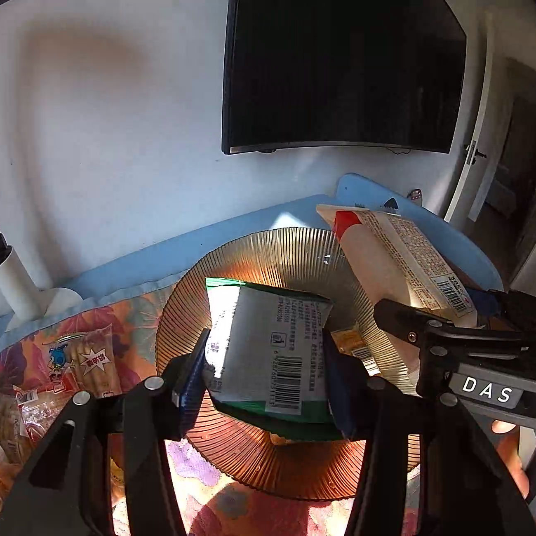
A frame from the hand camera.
- The green-edged white snack packet @ (x=269, y=346) or the bread packet @ (x=401, y=264), which one's closer?
- The green-edged white snack packet.
- How broad is the green-edged white snack packet @ (x=269, y=346)?
- 4.8 centimeters.
